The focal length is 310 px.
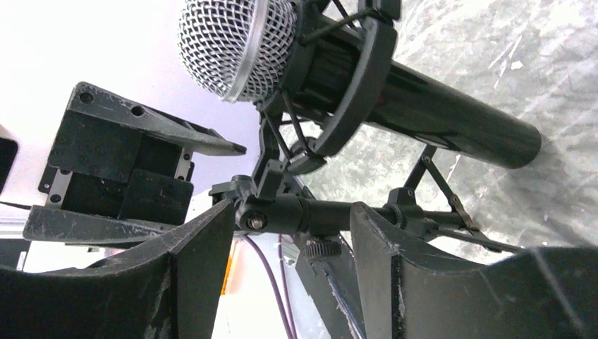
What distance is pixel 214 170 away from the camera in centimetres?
77.3

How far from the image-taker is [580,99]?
0.199 meters

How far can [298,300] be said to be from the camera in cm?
50.9

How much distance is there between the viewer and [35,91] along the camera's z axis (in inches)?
22.28

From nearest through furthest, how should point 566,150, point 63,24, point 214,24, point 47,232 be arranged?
point 214,24 → point 47,232 → point 566,150 → point 63,24

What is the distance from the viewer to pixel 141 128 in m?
0.192

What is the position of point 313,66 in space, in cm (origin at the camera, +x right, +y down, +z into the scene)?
(0.4, -4.5, 13.6)

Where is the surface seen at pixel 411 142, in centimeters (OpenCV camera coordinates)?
(11.6, -2.8, 33.1)

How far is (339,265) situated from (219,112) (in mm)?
455

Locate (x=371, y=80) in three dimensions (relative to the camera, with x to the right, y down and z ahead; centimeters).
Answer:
(2.8, -3.7, 12.9)

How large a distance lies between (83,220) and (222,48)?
0.143m

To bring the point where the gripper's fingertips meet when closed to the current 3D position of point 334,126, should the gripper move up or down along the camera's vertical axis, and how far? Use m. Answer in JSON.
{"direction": "up", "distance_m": 0.037}

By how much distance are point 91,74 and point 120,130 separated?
50.9 centimetres

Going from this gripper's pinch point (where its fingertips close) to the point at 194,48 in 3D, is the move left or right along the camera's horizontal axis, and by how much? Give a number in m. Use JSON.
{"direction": "left", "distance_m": 0.040}

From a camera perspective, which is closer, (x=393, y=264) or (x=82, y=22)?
(x=393, y=264)

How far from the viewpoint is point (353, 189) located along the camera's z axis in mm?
415

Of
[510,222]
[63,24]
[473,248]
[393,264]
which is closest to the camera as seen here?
[393,264]

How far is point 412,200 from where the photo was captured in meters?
0.223

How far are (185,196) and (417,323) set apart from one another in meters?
0.189

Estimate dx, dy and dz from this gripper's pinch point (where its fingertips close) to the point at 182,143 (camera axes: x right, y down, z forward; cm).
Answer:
(-7.8, -3.6, 6.2)

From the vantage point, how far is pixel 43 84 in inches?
22.24

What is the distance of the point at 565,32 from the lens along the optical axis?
0.211 metres

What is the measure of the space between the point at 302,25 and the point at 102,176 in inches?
6.17

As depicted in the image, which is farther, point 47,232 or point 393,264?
point 47,232

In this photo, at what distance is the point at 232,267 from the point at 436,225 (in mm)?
810

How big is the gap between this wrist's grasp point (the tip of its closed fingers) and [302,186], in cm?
40.3

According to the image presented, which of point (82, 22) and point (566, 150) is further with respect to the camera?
point (82, 22)
